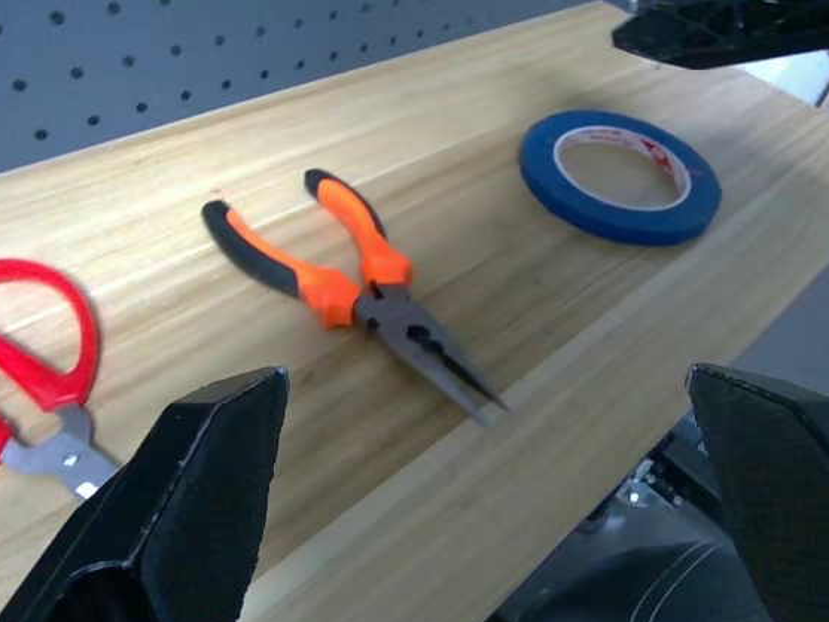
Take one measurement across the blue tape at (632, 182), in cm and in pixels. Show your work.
Real size ≈ 11.0 cm
Opposite edges: (522, 143), (714, 212)
Size in the image = √((714 - 522)² + (212 - 143)²) = 204 px
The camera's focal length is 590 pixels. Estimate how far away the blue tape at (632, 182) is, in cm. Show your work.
Depth = focal length × real size / size in the image = 590 × 11.0 / 204 = 31.8 cm
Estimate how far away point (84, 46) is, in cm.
26.4
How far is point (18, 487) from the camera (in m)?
0.183
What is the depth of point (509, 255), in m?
0.284
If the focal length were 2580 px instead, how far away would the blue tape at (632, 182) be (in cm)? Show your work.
Depth = focal length × real size / size in the image = 2580 × 11.0 / 204 = 139.1 cm
